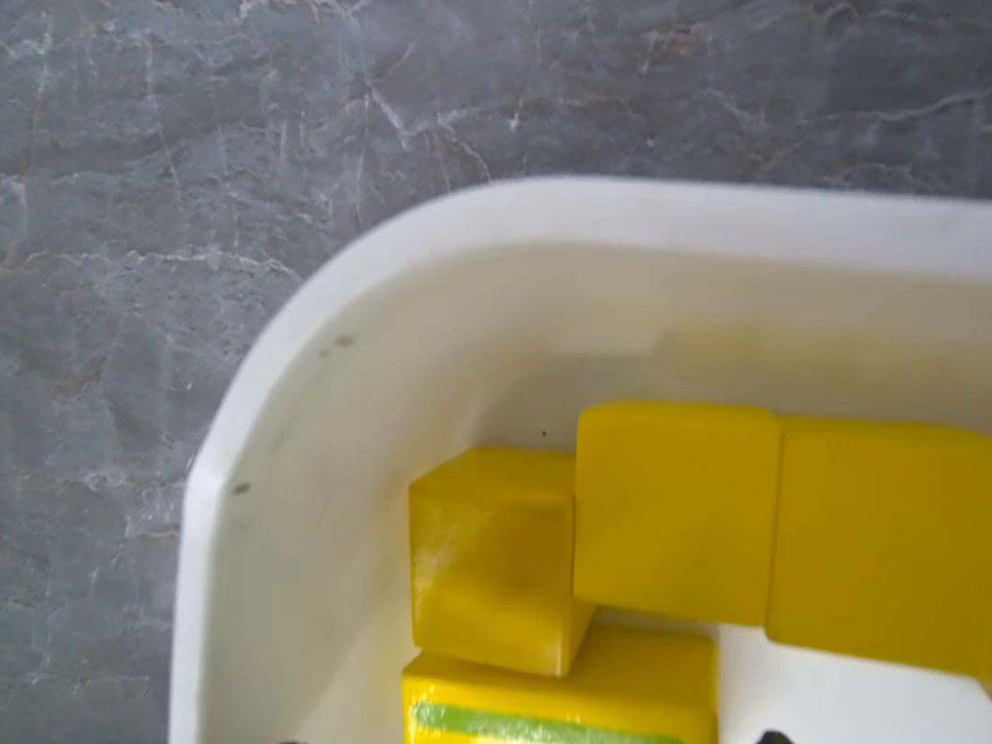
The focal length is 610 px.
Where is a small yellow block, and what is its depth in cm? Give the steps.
Pixel: (900, 497)
Edge pixels: (872, 657), (907, 425)
Span in the image = √((907 − 872)² + (657 − 425)²) = 235 px
Physical span ≈ 3.2 cm
Depth = focal length × physical span ÷ span in the image = 610 × 3.2 ÷ 235 = 8.3 cm
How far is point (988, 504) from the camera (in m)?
0.08
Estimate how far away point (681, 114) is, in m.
0.12
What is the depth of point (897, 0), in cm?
10.5
